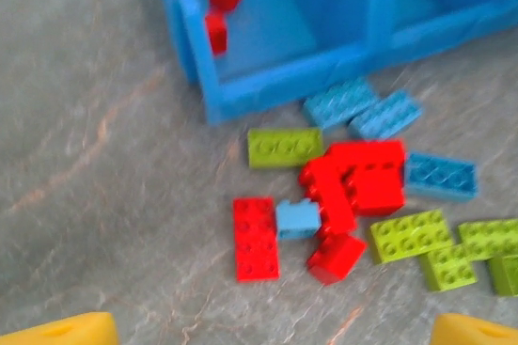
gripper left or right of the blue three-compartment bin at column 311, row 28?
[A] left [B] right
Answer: A
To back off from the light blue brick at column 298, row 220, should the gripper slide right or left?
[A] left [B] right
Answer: A
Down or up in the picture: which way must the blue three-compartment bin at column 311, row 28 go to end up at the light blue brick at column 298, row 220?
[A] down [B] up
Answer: A
